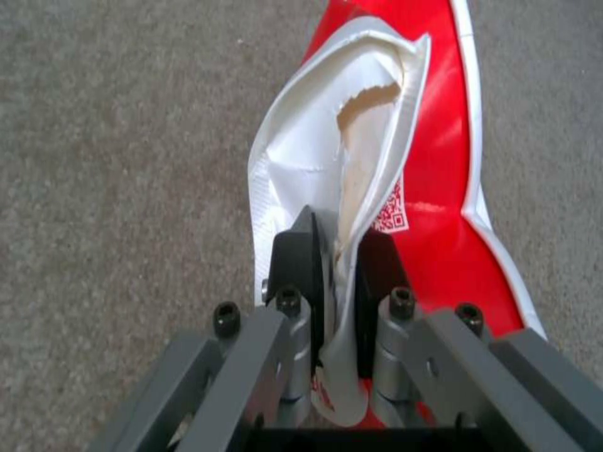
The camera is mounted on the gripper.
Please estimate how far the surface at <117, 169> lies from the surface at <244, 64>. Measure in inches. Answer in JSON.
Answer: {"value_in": 3}
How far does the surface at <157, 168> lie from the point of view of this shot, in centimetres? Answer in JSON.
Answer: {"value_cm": 15}
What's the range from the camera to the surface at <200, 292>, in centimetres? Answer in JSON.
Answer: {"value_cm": 13}
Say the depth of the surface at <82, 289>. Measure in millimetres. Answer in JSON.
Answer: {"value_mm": 120}
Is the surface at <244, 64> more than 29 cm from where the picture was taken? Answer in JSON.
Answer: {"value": false}
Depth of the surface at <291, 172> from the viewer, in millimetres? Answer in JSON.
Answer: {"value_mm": 130}
